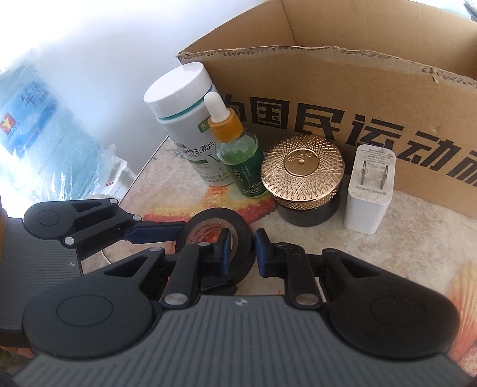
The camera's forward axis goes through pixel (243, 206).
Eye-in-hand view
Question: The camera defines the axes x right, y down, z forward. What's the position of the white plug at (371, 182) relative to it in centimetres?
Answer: (7.7, 0.0, 11.5)

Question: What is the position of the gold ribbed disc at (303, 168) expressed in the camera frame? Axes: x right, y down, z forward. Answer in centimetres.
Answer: (4.1, -0.9, 14.0)

